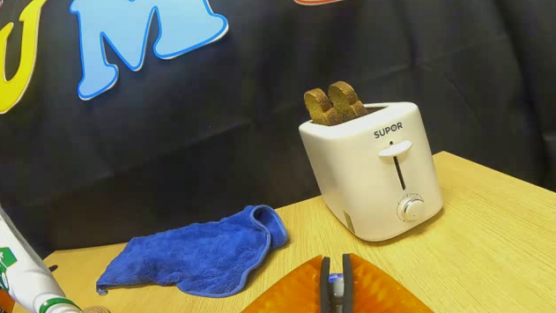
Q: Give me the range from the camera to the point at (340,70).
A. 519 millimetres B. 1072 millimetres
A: A.
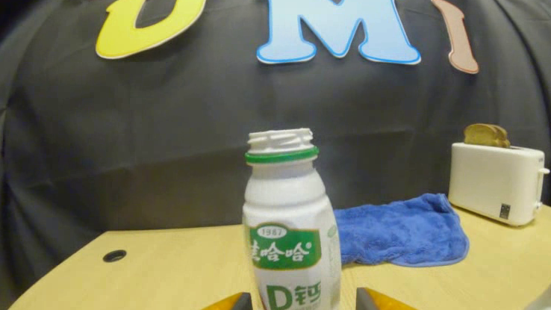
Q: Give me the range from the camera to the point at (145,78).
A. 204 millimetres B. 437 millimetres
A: B.
